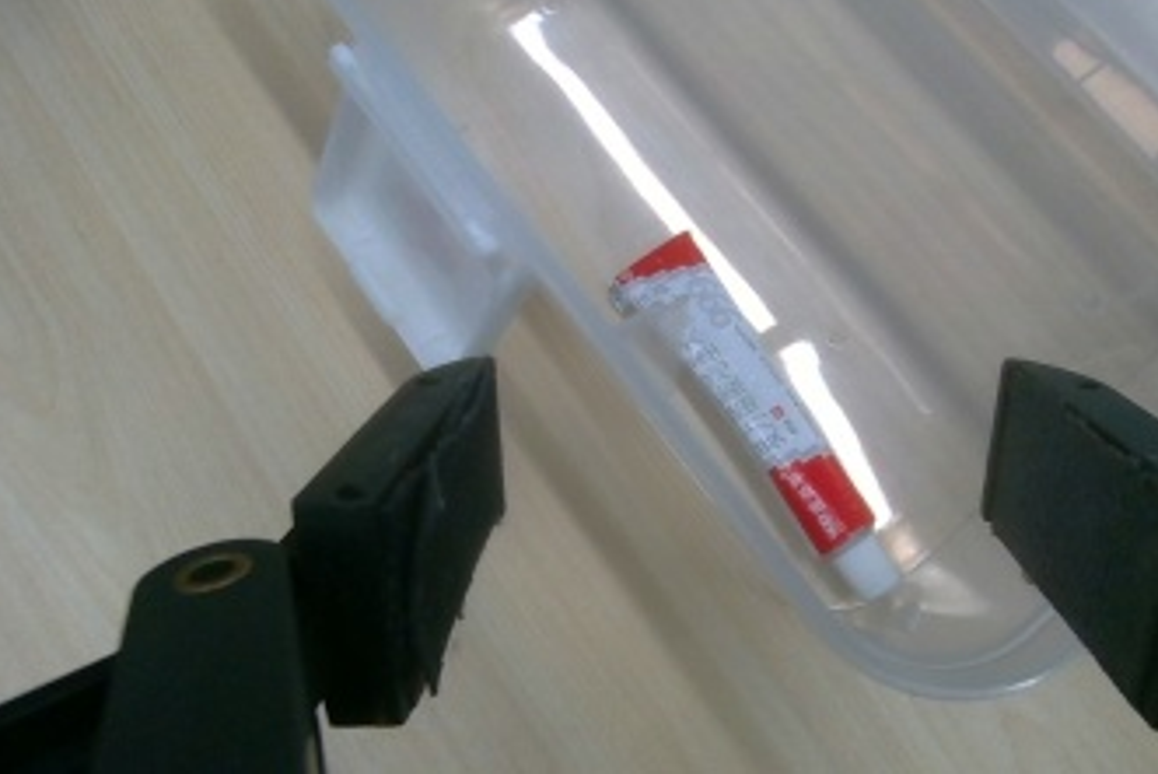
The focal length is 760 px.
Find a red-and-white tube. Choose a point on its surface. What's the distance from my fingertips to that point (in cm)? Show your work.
Where the fingertips would meet: pixel (733, 412), depth ≈ 11.2 cm
Red-and-white tube: pixel (673, 278), depth ≈ 24.5 cm
Ahead = object depth − fingertip depth = 24.5 − 11.2 = 13.3 cm
Right of the fingertips ≈ -0.9 cm
Down from the fingertips ≈ -3.3 cm
Total distance = √(ahead² + right² + down²) = √(13.3² + (-0.9)² + (-3.3)²) = 13.7 cm
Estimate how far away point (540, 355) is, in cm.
25.2
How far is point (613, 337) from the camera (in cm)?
25.1
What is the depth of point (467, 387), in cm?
9.1
